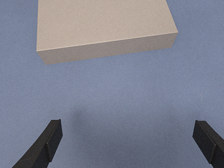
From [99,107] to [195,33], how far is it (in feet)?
0.49

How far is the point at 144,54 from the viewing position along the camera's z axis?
0.21 meters

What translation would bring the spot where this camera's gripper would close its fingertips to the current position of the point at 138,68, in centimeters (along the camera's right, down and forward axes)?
(1.8, -5.5, 5.4)

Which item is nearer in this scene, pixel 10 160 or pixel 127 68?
pixel 10 160

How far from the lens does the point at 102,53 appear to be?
20.2 centimetres

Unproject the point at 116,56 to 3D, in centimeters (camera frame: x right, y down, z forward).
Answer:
(0.6, -3.3, 20.9)

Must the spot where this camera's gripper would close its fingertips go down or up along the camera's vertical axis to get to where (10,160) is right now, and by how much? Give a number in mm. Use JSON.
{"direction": "down", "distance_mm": 34}

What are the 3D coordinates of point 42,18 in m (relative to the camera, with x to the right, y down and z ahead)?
(-0.078, -0.073, 0.199)

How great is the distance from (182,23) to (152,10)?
53mm

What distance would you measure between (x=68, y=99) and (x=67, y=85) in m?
0.02

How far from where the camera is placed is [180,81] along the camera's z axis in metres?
0.19

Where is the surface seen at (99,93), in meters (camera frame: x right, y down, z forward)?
(-0.013, 0.011, 0.190)

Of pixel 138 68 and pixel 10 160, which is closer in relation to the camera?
pixel 10 160

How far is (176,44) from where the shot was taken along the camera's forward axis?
21.4cm

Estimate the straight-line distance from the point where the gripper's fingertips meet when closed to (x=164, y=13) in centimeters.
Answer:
13.4

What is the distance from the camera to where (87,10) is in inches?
7.98

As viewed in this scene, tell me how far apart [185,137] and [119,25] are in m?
0.13

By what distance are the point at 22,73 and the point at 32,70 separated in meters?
0.01

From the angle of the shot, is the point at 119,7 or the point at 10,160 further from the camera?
the point at 119,7

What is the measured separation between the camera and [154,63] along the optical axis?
204 mm

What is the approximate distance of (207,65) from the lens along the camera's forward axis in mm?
201

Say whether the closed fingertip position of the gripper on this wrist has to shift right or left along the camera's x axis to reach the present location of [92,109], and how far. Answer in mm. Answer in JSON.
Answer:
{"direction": "left", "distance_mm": 33}

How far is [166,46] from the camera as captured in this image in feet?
0.68

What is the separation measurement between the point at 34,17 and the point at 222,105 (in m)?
0.25

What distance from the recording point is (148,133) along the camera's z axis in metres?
0.17
